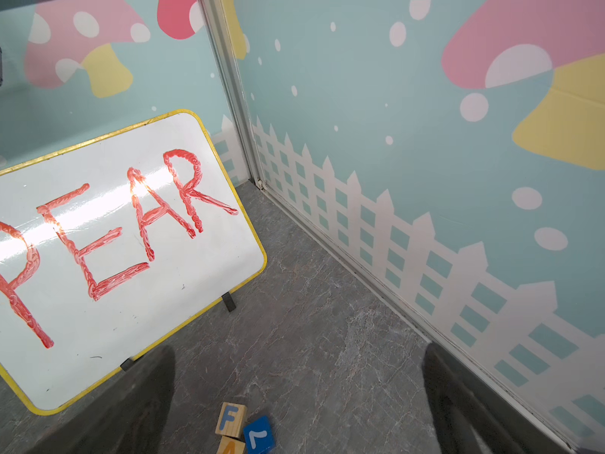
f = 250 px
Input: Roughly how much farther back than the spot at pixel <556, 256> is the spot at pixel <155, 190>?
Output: Around 15.4 cm
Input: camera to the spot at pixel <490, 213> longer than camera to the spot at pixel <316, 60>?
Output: No
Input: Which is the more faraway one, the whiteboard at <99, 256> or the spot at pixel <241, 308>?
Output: The spot at pixel <241, 308>
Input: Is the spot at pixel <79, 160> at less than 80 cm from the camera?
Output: Yes
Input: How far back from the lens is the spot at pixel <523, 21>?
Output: Around 16.8 cm
